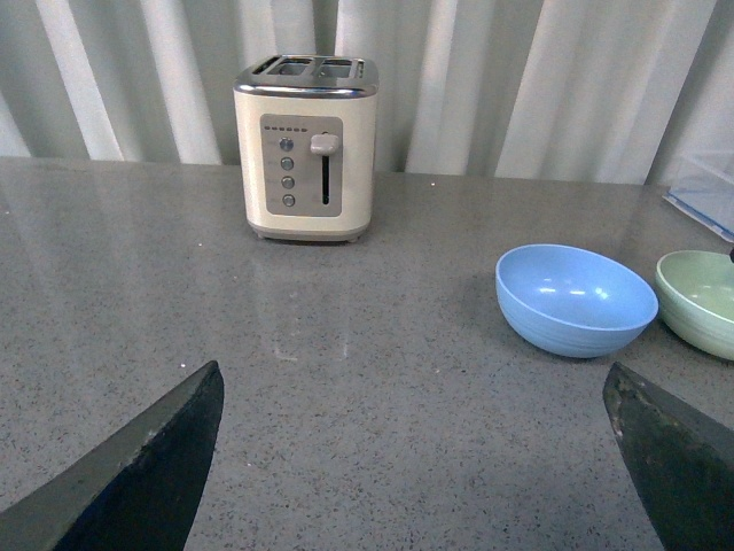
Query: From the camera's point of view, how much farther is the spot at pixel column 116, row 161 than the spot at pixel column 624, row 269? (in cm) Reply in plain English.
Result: Looks like 37.3 centimetres.
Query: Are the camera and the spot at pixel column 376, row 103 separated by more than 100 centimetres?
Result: Nope.
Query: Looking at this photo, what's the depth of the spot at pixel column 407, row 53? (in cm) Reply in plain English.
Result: It's roughly 68.4 centimetres from the lens.
